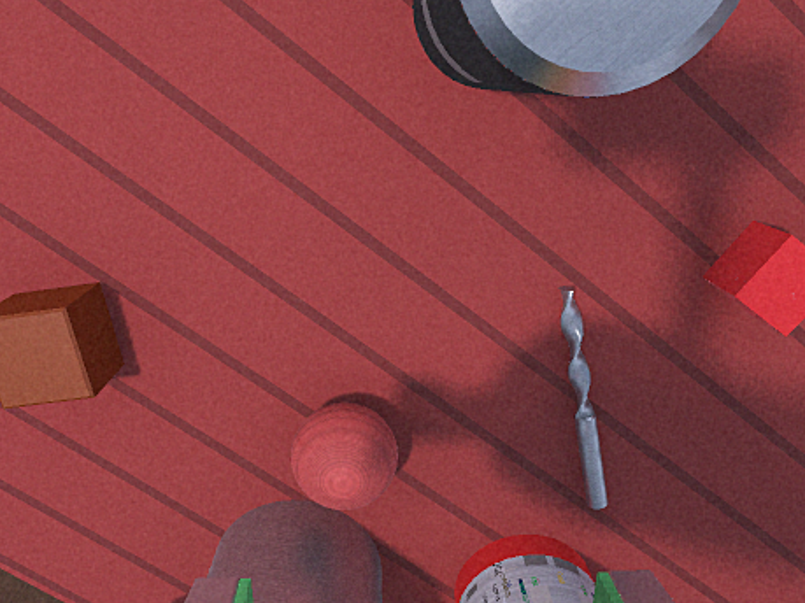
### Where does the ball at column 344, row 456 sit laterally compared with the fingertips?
left 0.019 m

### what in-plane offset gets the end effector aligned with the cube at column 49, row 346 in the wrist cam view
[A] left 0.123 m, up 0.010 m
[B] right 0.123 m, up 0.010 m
A

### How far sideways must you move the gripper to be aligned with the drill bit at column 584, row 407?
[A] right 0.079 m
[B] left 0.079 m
A

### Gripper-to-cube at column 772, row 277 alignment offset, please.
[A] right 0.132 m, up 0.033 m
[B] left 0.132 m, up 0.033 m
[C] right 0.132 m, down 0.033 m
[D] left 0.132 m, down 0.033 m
A

